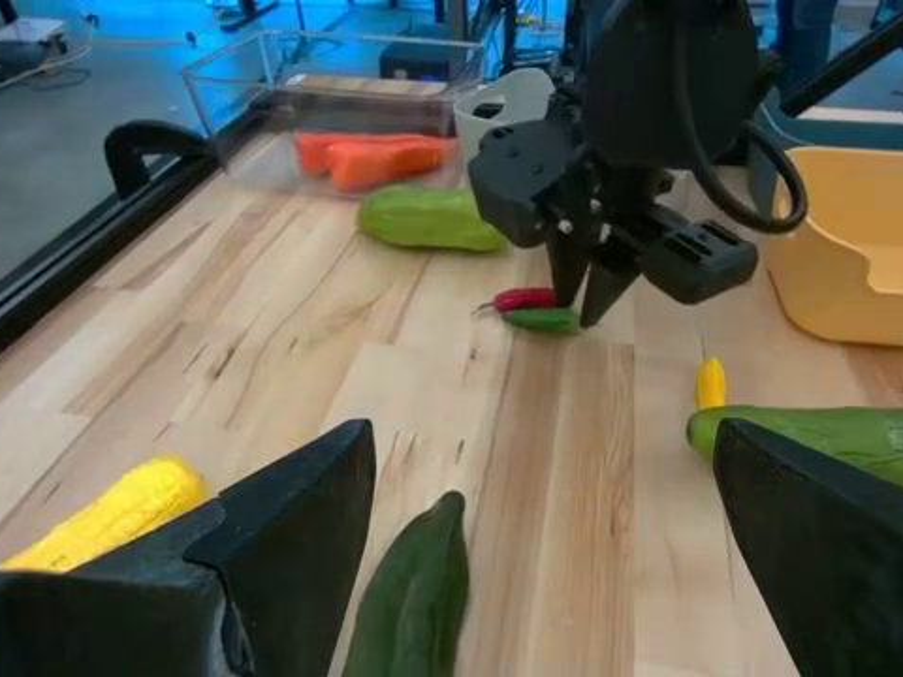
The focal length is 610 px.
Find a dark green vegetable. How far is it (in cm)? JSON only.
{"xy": [414, 598], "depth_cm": 24.1}
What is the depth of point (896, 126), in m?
0.562
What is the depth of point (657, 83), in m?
0.217
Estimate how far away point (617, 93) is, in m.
0.220
